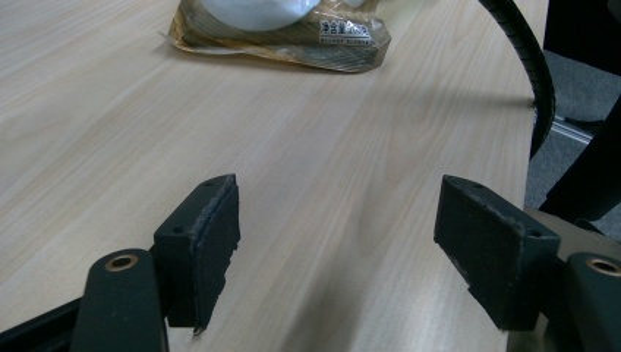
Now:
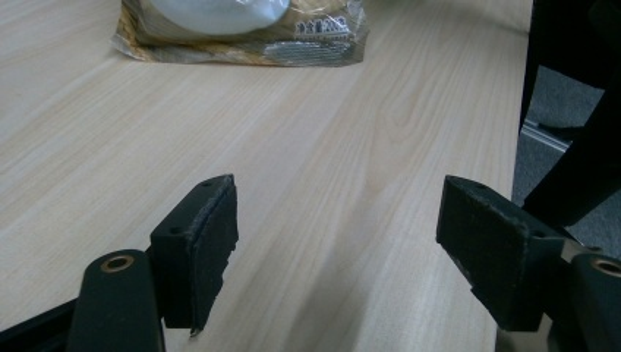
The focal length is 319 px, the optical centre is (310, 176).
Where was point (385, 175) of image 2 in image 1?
[403, 168]
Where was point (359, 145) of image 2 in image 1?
[378, 142]
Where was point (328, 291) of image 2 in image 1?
[353, 272]
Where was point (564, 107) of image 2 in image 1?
[593, 100]
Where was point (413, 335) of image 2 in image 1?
[431, 311]
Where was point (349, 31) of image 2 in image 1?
[371, 38]
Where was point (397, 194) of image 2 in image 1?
[415, 185]
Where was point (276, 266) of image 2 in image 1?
[305, 250]
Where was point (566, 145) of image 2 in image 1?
[595, 140]
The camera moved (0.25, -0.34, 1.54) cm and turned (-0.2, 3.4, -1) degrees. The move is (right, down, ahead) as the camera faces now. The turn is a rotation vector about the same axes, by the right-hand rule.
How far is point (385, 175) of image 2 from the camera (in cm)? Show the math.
Match in image 1: (403, 168)
Lens distortion: small
With the camera's turn undone = (403, 168) rotated by (0.2, -3.4, 1) degrees = (383, 168)
Disparity in y = 168 - 175 = -7 px, too small to triangulate
Estimated depth ≈ 16.3 cm
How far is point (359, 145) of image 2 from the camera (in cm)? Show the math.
Match in image 1: (378, 142)
Lens distortion: small
With the camera's turn undone = (378, 142) rotated by (0.2, -3.4, 1) degrees = (359, 142)
Disparity in y = 142 - 145 = -3 px, too small to triangulate
Estimated depth ≈ 17.1 cm
